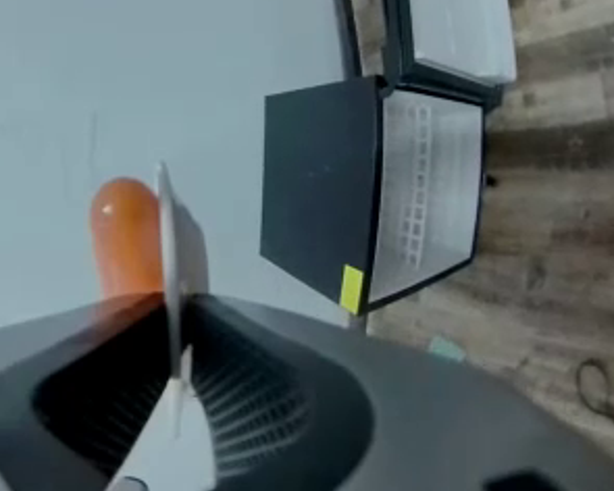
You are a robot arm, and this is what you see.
Is the food at (123, 229) in front of the surface at (28, 306), as seen from the camera? Return a boolean. True
need distance the surface at (402, 188) to the food at (123, 229)
A rough figure will do. My estimate is 701 millimetres.
How far is the surface at (159, 38) from me, looking through this camera? A rough figure will do. 577 millimetres.
Could you estimate how far the surface at (30, 115) is from the camera? A rough figure will do. 448 millimetres.
What is the distance between the camera and the surface at (354, 265)? A rough figure will do. Around 605 millimetres.
Tell me how far into the scene the surface at (402, 188) sits, measured from the camera. A rough figure will do. Depth: 733 millimetres.
I need the actual distance from the surface at (386, 80) to the surface at (159, 38), not the on-screen one. A rough figure will do. My estimate is 535 millimetres.
Could you estimate how far the surface at (386, 80) is from the camera? A rough figure will do. Approximately 481 millimetres.
